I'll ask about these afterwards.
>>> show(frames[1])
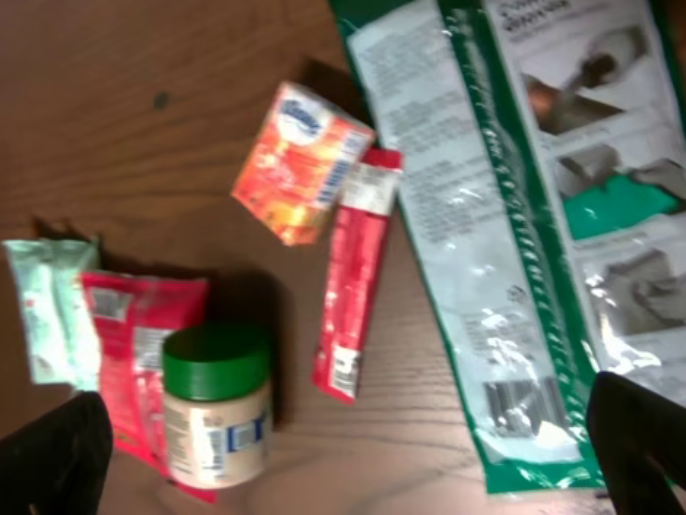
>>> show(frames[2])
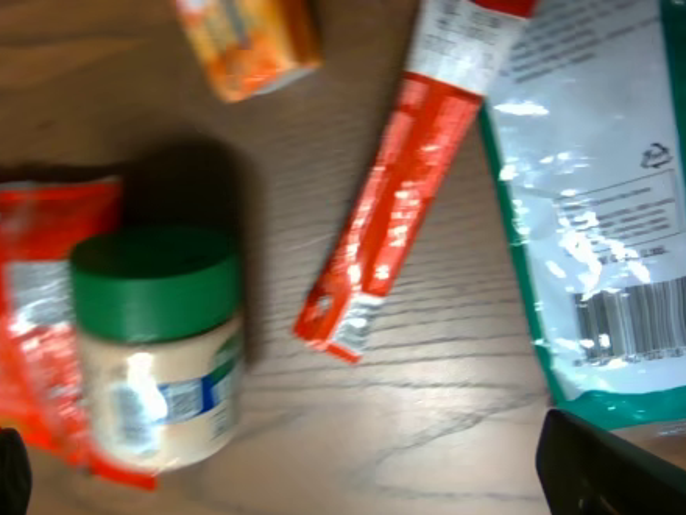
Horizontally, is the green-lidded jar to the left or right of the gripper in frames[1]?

Left.

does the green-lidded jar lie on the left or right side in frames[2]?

Left.

